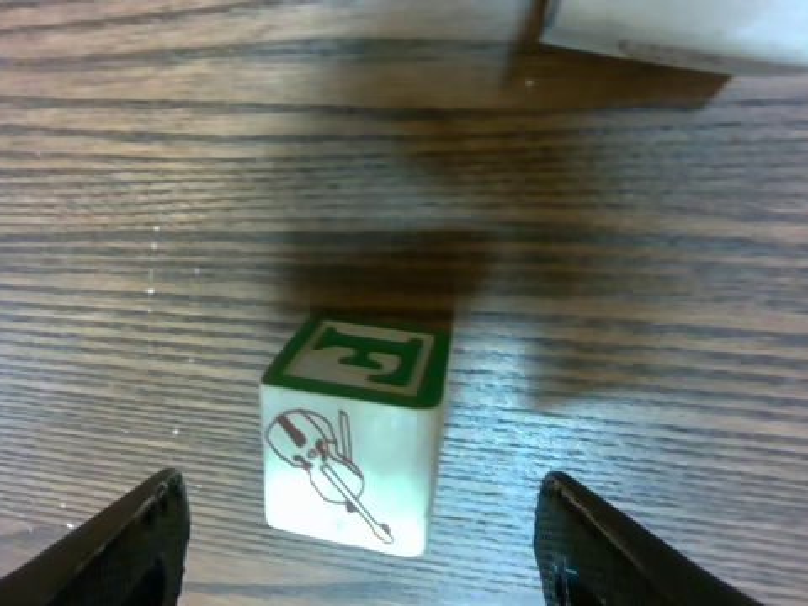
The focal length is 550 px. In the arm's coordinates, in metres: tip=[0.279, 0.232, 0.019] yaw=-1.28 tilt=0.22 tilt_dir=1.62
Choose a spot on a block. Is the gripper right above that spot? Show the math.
Block: at (354, 379)
Going straight down, the gripper lands at: (357, 501)
Offset right in the picture: about -0.002 m
Offset up in the picture: about 0.022 m
Picture right, in the arm's axes = (cos(yaw), sin(yaw)) = (cos(-1.28), sin(-1.28)) = (0.287, -0.958)
Picture up, in the arm's axes = (-sin(yaw), cos(yaw)) = (0.958, 0.287)
Move = offset right * picture right + offset up * picture up = -0.002 * (0.287, -0.958) + 0.022 * (0.958, 0.287) = (0.021, 0.008) m
Goal = tip + move = (0.279, 0.232) + (0.021, 0.008) = (0.300, 0.240) m
Length of the move = sqrt(0.021^2 + 0.008^2) = 0.022 m
Lined up (within 0.02 m)? 0.022 >= 0.02, so no
